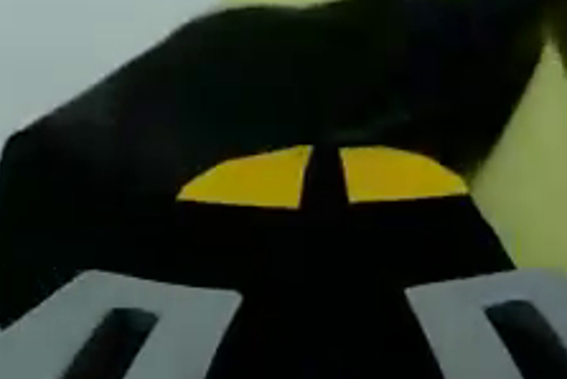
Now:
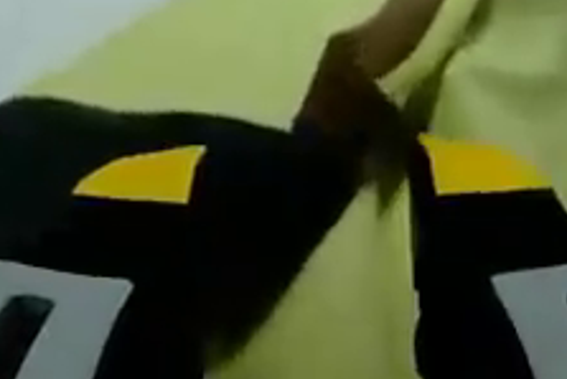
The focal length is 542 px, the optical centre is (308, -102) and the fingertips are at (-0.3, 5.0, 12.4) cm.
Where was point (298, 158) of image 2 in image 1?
[486, 16]
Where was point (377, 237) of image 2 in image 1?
out of view
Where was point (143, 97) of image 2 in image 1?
out of view
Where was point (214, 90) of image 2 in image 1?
out of view
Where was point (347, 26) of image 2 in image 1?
out of view
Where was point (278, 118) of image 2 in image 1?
out of view
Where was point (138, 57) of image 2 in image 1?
out of view
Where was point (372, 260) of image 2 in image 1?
out of view
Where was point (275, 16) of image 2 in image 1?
out of view
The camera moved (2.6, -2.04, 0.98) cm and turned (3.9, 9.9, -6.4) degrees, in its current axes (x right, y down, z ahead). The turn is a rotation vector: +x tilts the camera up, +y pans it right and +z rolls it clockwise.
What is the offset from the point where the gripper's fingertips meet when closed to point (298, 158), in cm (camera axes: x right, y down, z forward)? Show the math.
Same point in image 1: (486, 16)
Lens distortion: too large to triangulate
Depth ≈ 14.1 cm
Right of the camera ≈ -0.3 cm
Down from the camera ≈ 7.4 cm
Offset = (right, down, depth) - fingertips = (-0.3, 7.4, 14.1) - (-0.3, 5.0, 12.4) = (0.0, 2.4, 1.7) cm
Between the fingers? no
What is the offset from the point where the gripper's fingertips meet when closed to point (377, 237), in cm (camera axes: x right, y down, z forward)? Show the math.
Same point in image 1: out of view, so can't triangulate
Depth ≈ 13.7 cm
Right of the camera ≈ 2.0 cm
Down from the camera ≈ 10.0 cm
Offset = (right, down, depth) - fingertips = (2.0, 10.0, 13.7) - (-0.3, 5.0, 12.4) = (2.3, 5.0, 1.3) cm
Between the fingers? no
